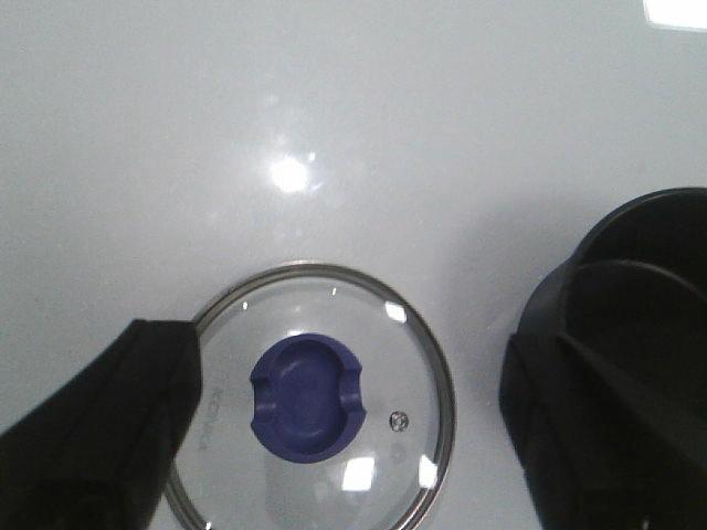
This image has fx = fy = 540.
How far from the camera would you say the point at (681, 470) is?
1) 0.123 metres 2) 0.039 metres 3) 0.069 metres

3) 0.069 metres

Please determine whether the point at (298, 277) is closer to the camera than the point at (656, 446).
1) No 2) Yes

1) No

Quick check: how far is the point at (656, 446) from the point at (298, 277)?
1) 0.134 metres 2) 0.286 metres

2) 0.286 metres

Between the point at (281, 337) and the point at (481, 78), which is further from where the shot was taken?
1) the point at (481, 78) 2) the point at (281, 337)

1) the point at (481, 78)

Of the two, the point at (298, 367) and the point at (318, 42), which is closest to the camera?
1) the point at (318, 42) 2) the point at (298, 367)

2) the point at (298, 367)

Find the real distance, not the image one, between the point at (481, 78) and the point at (318, 42).
1) 0.127 metres 2) 0.059 metres 3) 0.596 metres 4) 0.275 metres

1) 0.127 metres

